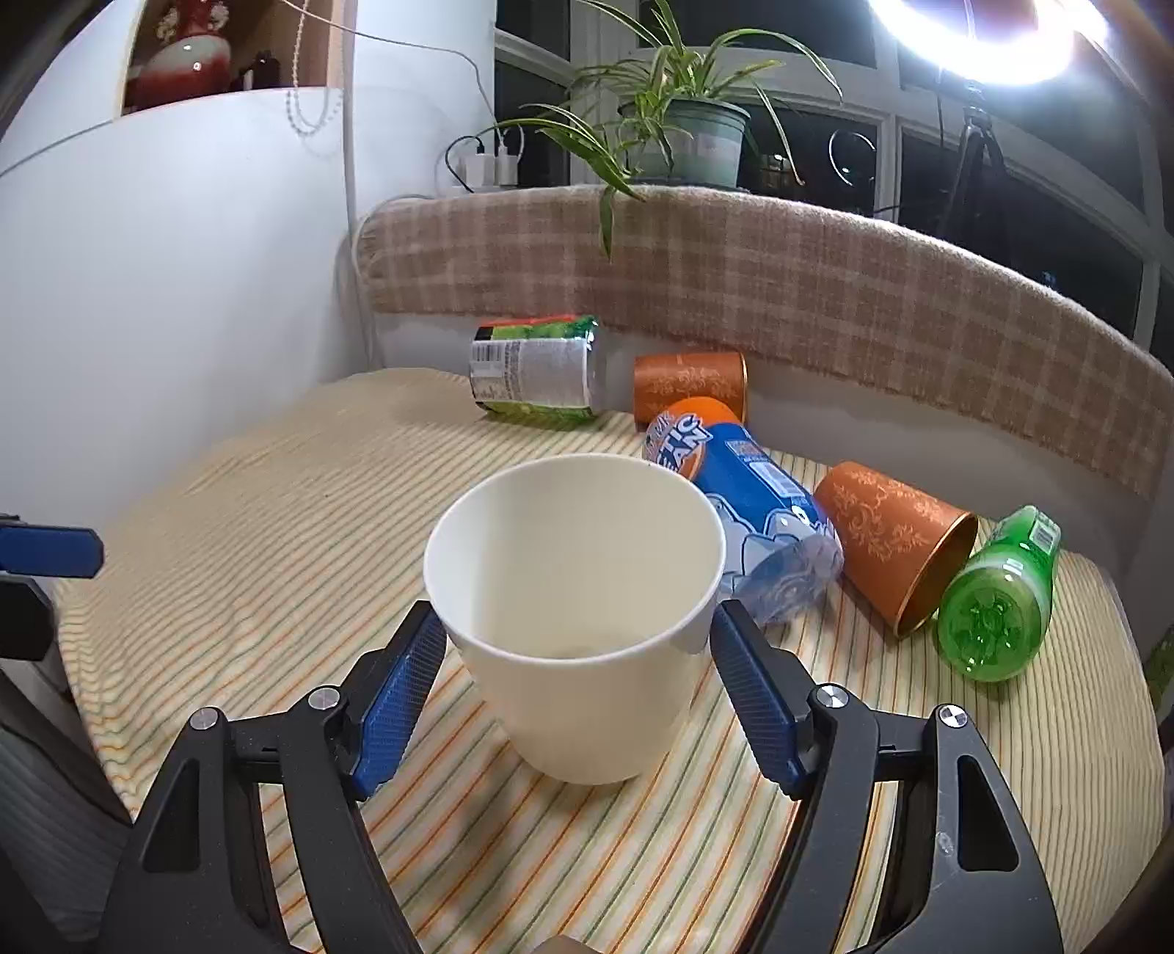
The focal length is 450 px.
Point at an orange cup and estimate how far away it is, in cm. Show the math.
Location: (662, 379)
Opposite edges: (633, 389), (746, 387)
Size in the image = sqrt((746 - 633)**2 + (389 - 387)**2) = 113 px
True size ~ 8.3 cm
Depth = focal length * true size / size in the image = 450 * 8.3 / 113 = 33.1 cm
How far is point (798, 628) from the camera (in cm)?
19.1
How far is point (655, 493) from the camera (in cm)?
12.9
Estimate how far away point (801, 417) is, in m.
0.339
